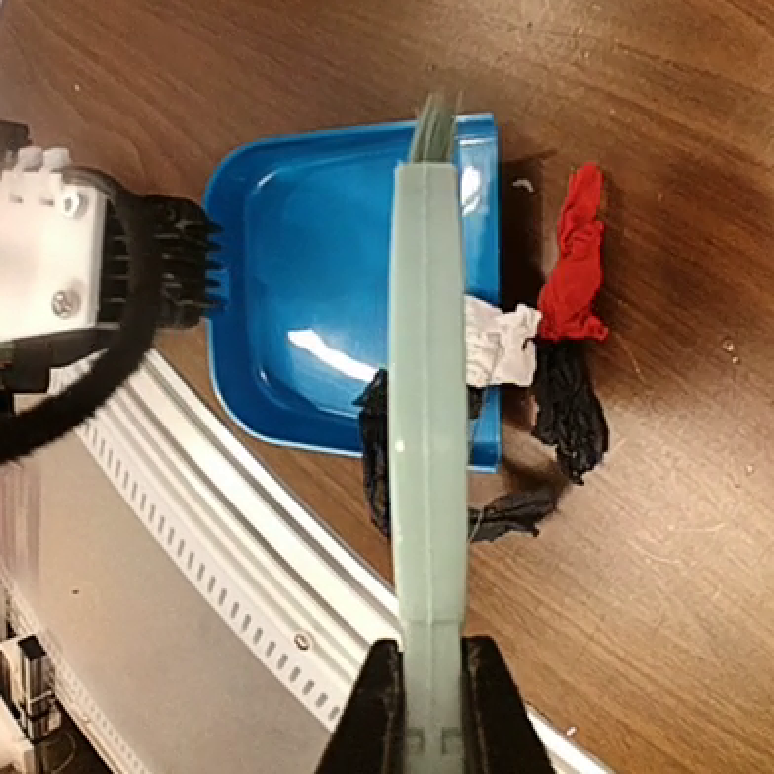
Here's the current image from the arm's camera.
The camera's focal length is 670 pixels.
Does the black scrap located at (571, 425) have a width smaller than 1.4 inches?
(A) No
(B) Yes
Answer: B
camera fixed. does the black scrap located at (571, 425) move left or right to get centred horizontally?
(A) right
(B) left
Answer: B
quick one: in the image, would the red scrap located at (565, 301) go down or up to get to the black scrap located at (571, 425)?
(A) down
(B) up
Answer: A
